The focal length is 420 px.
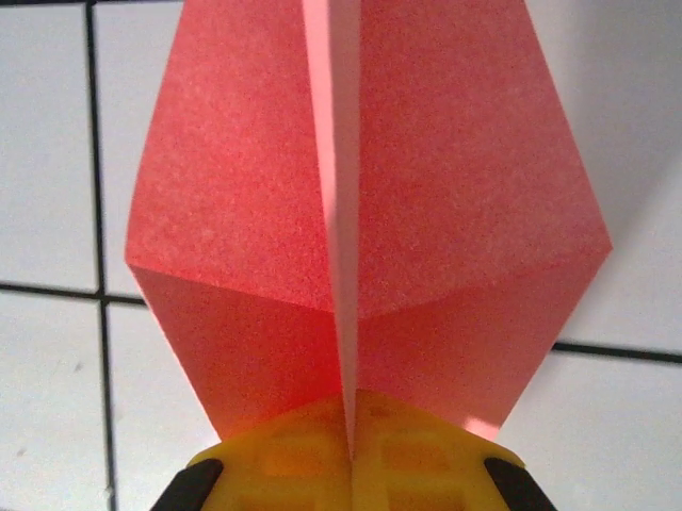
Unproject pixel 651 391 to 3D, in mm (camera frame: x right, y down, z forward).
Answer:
(90, 38, 120)

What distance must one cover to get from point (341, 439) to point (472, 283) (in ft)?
0.11

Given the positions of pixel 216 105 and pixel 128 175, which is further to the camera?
pixel 128 175

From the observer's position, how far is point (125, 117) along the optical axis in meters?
0.14

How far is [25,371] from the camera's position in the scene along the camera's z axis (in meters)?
0.16

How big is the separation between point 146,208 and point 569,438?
0.435 ft

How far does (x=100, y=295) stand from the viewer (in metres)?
0.15

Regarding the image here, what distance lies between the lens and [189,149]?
6.8 cm

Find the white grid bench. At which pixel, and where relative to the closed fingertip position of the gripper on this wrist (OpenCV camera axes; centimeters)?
[53, 160], offset (-10.3, -6.9, 5.3)

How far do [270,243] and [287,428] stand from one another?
0.03 metres

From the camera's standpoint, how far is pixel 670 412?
0.12 metres

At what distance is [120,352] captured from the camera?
153 mm

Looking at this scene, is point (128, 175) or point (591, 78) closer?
point (591, 78)

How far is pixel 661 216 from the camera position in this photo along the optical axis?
11.3cm

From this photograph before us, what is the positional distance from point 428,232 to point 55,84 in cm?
14.4

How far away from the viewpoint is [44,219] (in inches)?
5.94

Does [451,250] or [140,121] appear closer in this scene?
[451,250]

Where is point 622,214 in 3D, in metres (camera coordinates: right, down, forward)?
(0.077, -0.013, 0.114)

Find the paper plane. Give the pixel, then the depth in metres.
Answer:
[448,213], 0.069 metres
